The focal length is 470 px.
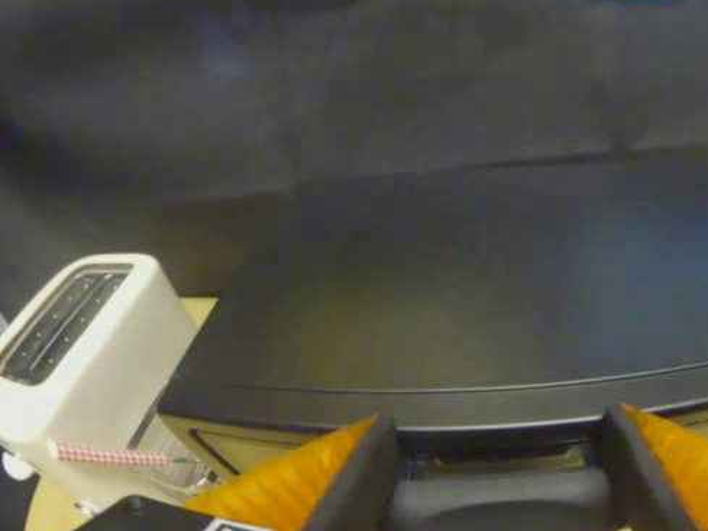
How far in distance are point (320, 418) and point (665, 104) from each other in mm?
418

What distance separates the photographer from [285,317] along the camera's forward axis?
218mm

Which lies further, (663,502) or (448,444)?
(448,444)

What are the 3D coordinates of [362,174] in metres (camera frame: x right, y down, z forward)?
(0.007, -0.101, 0.450)

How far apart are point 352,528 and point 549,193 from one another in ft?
0.81

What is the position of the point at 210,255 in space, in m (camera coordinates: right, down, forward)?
(-0.180, -0.010, 0.559)

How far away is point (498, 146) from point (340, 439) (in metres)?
0.35

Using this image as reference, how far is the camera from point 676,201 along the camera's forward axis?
22.8 centimetres

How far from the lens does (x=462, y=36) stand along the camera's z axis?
34.4 centimetres

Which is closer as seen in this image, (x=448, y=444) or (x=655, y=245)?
(x=448, y=444)

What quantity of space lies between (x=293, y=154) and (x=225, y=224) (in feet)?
0.44

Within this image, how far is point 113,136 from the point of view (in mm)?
463

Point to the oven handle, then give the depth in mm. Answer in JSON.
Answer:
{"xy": [503, 507], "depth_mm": 129}

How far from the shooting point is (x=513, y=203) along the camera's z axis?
0.882ft

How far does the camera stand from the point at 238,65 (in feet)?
1.29

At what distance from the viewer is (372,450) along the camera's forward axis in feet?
0.43

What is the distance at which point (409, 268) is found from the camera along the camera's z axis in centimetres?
23.2

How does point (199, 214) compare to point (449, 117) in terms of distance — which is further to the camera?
point (199, 214)
